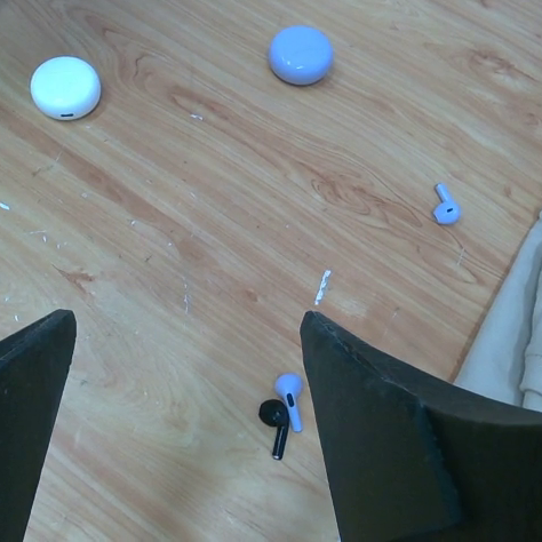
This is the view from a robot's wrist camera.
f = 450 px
how far is the hand from the black earbud @ (273, 413) at the finger tips
[inches] Answer: Roughly 5.3in.
Quick check: fingertips to the lilac earbud @ (289, 384), along the approach axis, how far? [inches] Answer: 1.3in.
The lilac earbud @ (289, 384), left of the hand or right of it? Answer: Right, I think.
